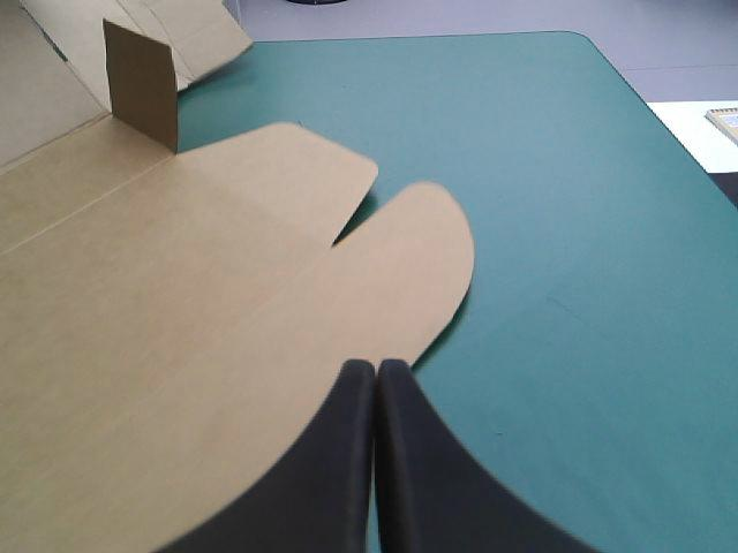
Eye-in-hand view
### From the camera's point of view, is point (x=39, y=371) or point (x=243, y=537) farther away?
Point (x=39, y=371).

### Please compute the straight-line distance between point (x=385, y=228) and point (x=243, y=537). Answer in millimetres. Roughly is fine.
374 millimeters.

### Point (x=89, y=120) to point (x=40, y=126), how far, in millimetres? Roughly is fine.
40 millimeters.

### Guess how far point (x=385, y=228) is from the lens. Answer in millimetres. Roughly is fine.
431 millimeters.

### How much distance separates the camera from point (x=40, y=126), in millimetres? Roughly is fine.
479 millimeters.

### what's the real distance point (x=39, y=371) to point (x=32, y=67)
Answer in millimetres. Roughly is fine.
290 millimeters.

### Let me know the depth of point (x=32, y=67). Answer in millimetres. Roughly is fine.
478 millimeters.

